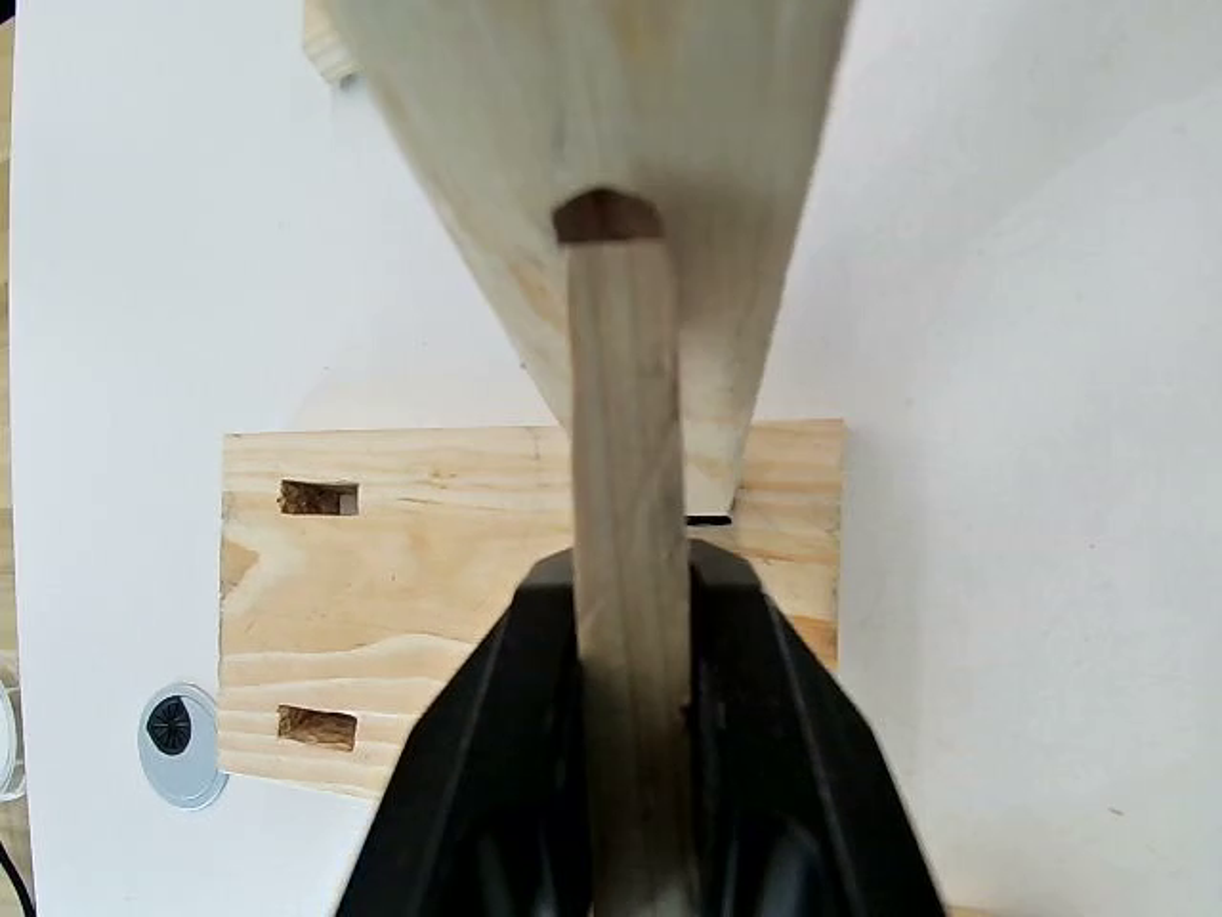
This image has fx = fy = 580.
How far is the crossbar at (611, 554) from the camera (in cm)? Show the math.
Real span ≈ 1.2 cm
Opposite edges: (571, 557), (687, 550)
Span in the image = √((687 - 571)² + (557 - 550)²) = 116 px
Depth = focal length · real span / span in the image = 580 · 1.2 / 116 = 6.0 cm
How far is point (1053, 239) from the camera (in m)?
0.176
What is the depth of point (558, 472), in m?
0.152
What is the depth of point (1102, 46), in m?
0.174
